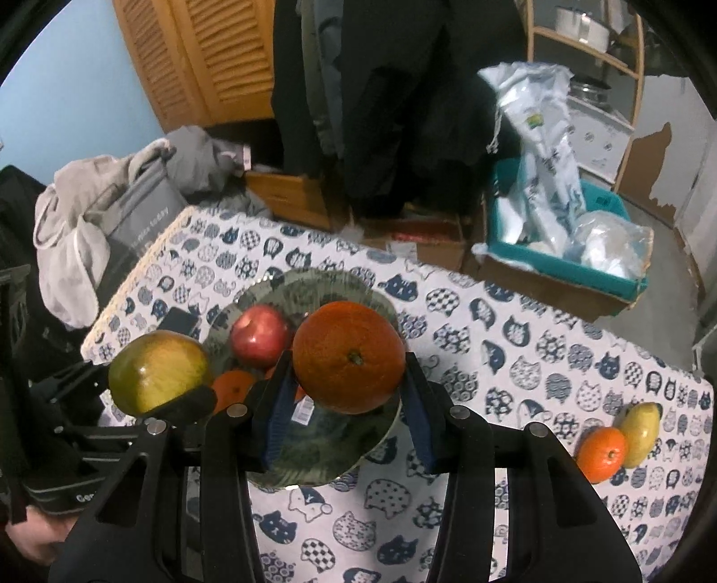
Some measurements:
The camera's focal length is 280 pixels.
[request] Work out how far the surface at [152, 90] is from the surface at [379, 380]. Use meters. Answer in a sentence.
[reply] The estimated distance from the surface at [379, 380] to the surface at [152, 90] is 1.250 m.
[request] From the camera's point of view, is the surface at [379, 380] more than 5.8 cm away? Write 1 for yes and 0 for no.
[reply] 1
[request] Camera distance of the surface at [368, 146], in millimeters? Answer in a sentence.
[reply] Along the camera's viewing axis, the surface at [368, 146] is 449 mm out.
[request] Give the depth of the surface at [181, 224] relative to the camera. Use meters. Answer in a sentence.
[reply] Measured from the camera, the surface at [181, 224] is 0.491 m away.
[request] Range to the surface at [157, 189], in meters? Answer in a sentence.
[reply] The estimated depth of the surface at [157, 189] from the camera is 0.479 m.
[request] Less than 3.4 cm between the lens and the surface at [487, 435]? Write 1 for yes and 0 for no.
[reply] 0
